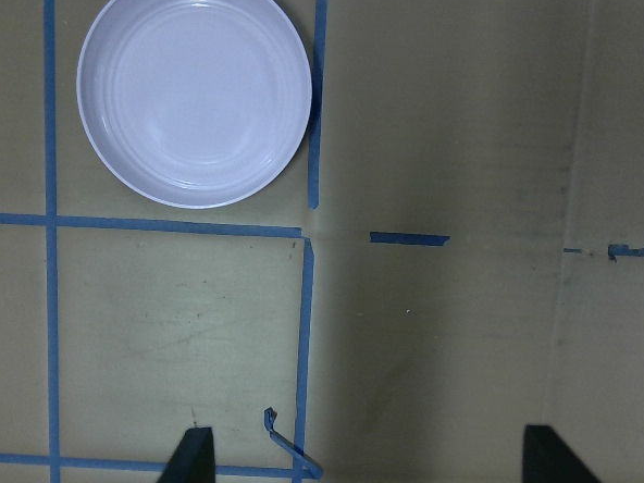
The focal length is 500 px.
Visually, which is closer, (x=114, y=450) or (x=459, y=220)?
(x=459, y=220)

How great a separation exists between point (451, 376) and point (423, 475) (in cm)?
10.6

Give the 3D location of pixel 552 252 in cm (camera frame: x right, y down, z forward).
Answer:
(21.6, 1.1, 46.8)

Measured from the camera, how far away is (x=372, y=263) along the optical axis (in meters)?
0.472

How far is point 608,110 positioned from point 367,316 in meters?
0.290

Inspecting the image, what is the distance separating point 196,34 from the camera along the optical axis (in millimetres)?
447

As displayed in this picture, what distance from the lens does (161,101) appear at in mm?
454

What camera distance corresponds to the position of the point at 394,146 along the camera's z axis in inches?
18.07

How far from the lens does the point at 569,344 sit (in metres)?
0.478

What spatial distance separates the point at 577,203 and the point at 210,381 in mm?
386

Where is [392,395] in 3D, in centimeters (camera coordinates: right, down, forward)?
(6.8, 15.0, 48.8)

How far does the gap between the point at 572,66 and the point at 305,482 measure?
0.469 meters

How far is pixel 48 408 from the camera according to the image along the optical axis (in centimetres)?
49.5

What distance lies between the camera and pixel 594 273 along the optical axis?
1.540 feet

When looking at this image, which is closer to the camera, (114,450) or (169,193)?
(169,193)

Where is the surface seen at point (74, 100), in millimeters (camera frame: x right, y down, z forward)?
(-223, -127, 460)

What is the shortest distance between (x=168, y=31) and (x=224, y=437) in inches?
15.09

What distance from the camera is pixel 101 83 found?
44.5 centimetres

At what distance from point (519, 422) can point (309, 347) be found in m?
0.220

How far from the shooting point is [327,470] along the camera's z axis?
498 millimetres
